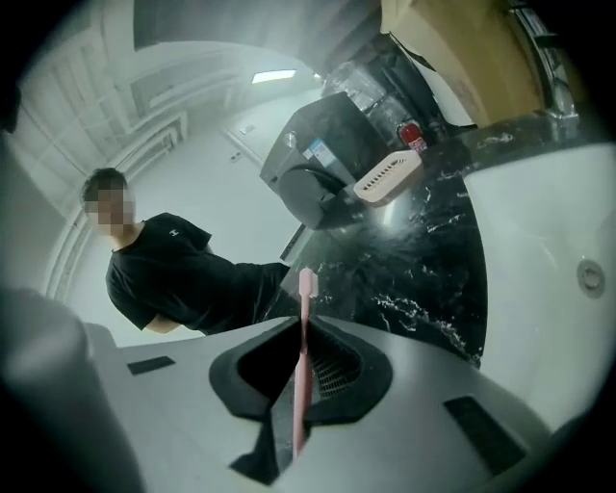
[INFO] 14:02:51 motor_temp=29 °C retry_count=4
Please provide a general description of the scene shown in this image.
The wide-angle view shows a gripper holding a slender pink item resembling a toothbrush above a black, marble-patterned counter with a white basin at the right. A pale pink slotted object and a dark, box-like object rest on the counter. A person in a black T-shirt, whose face is pixelated, stands at the left in a room with white walls.
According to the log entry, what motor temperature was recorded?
The recorded motor temperature was 29 °C.
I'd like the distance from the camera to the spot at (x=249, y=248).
1.76 m
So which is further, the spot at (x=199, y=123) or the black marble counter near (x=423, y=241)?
the spot at (x=199, y=123)
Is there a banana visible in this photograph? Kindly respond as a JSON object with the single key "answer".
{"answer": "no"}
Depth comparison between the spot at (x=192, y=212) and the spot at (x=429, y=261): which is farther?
the spot at (x=192, y=212)
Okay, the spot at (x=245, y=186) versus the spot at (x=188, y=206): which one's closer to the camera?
the spot at (x=188, y=206)
